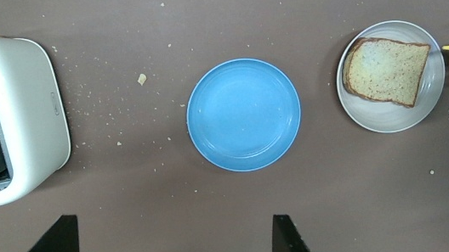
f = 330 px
Measured horizontally, which side edge of the photo is a shorter distance from the white toaster: right or left?

left

If you kept only the pixel columns with index below width / 2, would the white toaster still be visible?

yes

